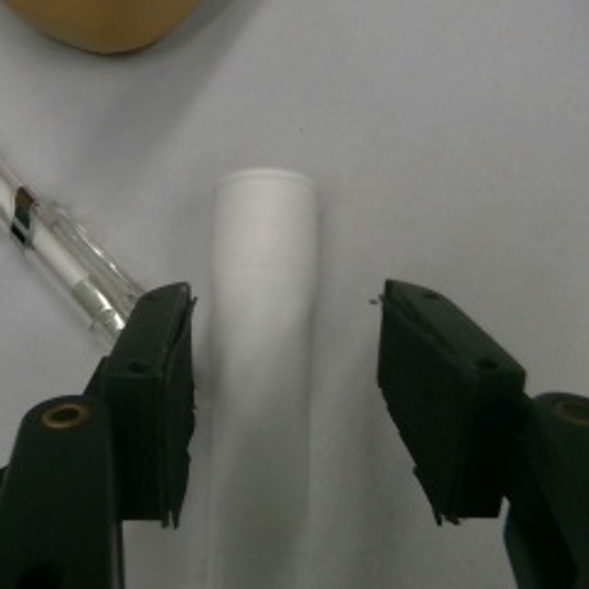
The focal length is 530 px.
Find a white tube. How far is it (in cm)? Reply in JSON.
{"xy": [266, 357], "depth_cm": 11.5}
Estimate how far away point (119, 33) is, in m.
0.131
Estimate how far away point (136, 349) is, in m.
0.077
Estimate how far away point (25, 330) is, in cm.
13.0
